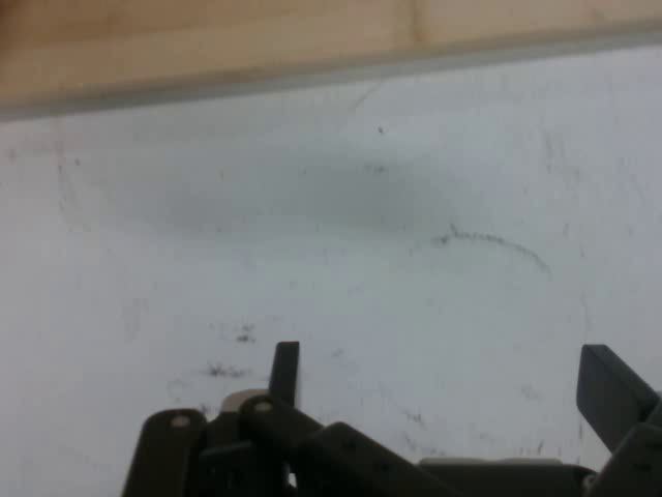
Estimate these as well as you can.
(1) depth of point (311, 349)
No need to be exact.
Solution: approximately 12 in
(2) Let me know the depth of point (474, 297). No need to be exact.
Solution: approximately 12 in
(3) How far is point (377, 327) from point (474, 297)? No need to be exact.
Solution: approximately 2 in
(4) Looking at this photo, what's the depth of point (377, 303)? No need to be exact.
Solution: approximately 12 in
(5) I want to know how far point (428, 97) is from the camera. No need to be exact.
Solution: approximately 12 in
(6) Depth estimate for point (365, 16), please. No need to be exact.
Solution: approximately 12 in
